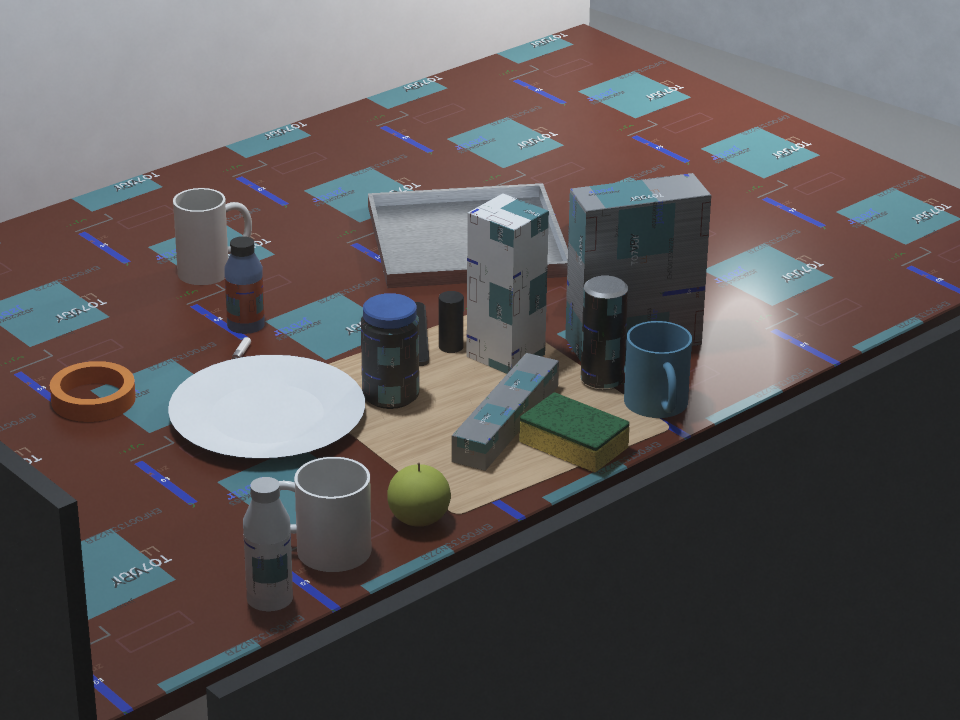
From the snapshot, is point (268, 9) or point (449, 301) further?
point (268, 9)

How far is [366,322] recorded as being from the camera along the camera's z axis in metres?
2.86

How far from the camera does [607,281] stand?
2.90 meters

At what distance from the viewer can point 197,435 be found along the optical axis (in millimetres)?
2826

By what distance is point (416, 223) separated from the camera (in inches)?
130.58

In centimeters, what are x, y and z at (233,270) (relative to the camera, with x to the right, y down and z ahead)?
(-30.6, -11.1, 302.0)

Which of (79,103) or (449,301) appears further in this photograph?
(79,103)

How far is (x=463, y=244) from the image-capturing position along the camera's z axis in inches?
128.55

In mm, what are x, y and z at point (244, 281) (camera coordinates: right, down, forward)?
(-293, -98, 3022)

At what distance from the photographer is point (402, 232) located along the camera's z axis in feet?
10.81

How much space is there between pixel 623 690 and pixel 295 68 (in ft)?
4.46

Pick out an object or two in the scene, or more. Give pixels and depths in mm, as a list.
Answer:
- can [604, 332]: 2901 mm
- plate [266, 406]: 2900 mm

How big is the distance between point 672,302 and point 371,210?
51.6cm

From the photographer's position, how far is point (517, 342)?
2.96 meters

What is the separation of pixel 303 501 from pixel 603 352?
494 millimetres

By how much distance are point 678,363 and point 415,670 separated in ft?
2.35

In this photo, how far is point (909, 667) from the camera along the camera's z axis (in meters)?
2.90

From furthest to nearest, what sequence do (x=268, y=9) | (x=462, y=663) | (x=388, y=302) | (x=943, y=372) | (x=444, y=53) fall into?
(x=444, y=53), (x=268, y=9), (x=388, y=302), (x=943, y=372), (x=462, y=663)
